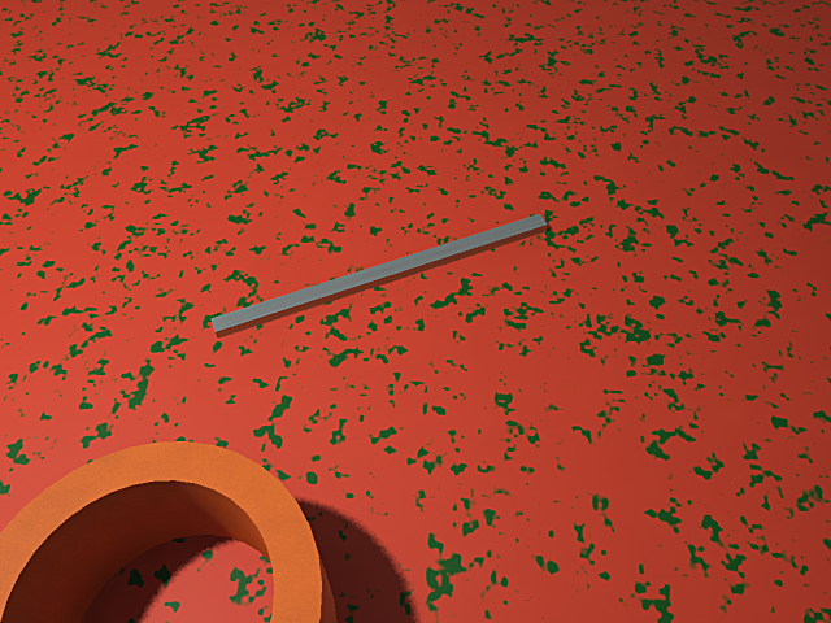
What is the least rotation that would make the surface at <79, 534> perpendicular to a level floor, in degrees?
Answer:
0°
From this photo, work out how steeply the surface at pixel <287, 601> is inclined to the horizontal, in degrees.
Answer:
0°
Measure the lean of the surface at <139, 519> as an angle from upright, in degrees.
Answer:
0°
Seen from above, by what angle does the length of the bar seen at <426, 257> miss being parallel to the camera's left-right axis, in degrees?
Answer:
23°
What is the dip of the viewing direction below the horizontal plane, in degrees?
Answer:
52°
